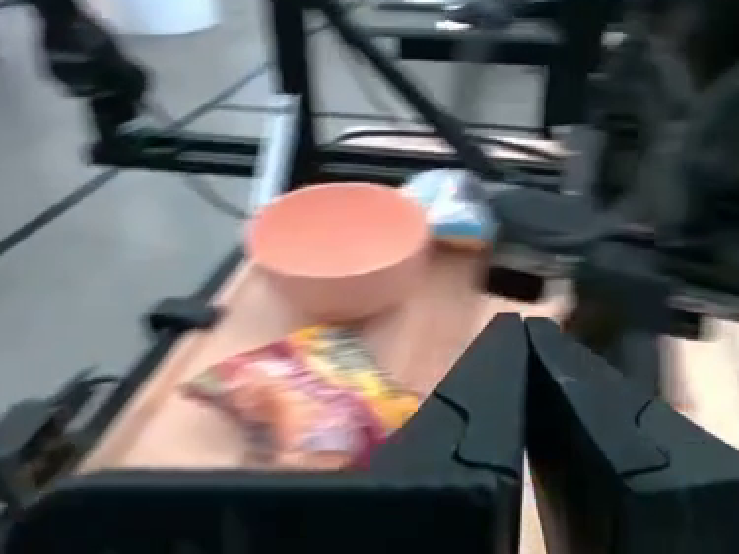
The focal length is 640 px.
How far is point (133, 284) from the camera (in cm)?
198.9
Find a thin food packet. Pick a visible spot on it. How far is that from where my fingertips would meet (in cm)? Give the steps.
Where the fingertips would meet: at (527, 342), depth ~ 10.9 cm
Thin food packet: at (310, 424), depth ~ 38.2 cm
Forward = object depth - fingertip depth = 38.2 - 10.9 = 27.3 cm
Right of the fingertips ~ -10.3 cm
Down from the fingertips ~ 9.6 cm
Total distance = sqrt(forward**2 + right**2 + down**2) = sqrt(27.3**2 + (-10.3)**2 + 9.6**2) = 30.7 cm
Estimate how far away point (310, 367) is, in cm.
41.8
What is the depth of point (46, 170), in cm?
263.6
